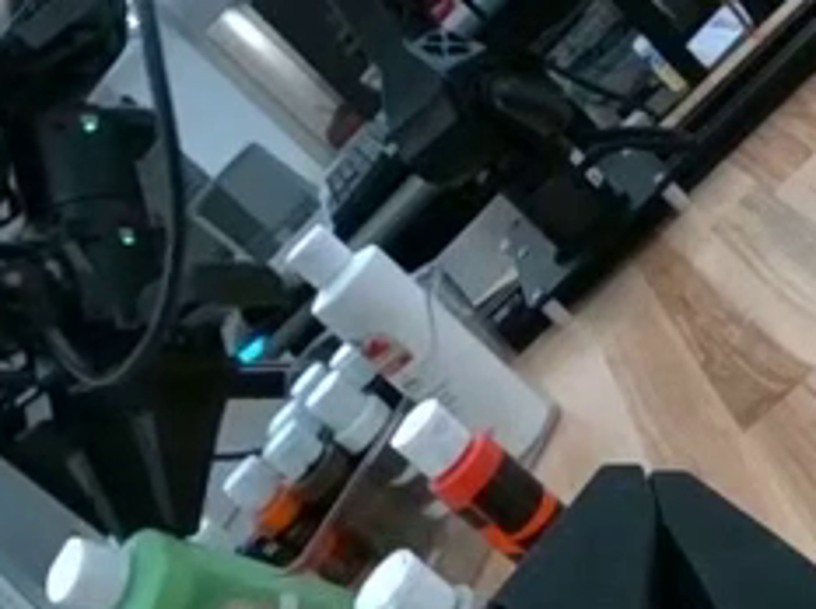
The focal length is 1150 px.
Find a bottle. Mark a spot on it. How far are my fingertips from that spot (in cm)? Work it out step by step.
Where the fingertips would meet: at (659, 518), depth ≈ 10.9 cm
Bottle: at (376, 302), depth ≈ 59.5 cm
Ahead = object depth − fingertip depth = 59.5 − 10.9 = 48.6 cm
Right of the fingertips ≈ -10.0 cm
Down from the fingertips ≈ -2.9 cm
Total distance = √(ahead² + right² + down²) = √(48.6² + (-10.0)² + (-2.9)²) = 49.7 cm
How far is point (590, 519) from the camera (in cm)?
9.1
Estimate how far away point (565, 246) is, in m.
0.760
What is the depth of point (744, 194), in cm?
66.6
